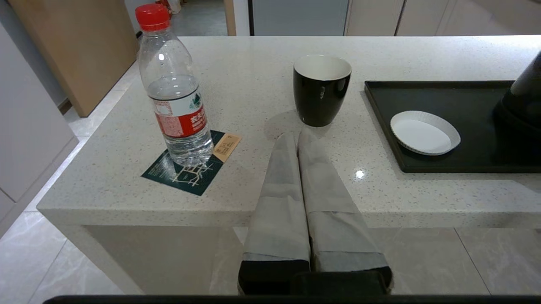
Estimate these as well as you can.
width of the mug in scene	8.1 centimetres
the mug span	12.3 centimetres
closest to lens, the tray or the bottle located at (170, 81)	the bottle
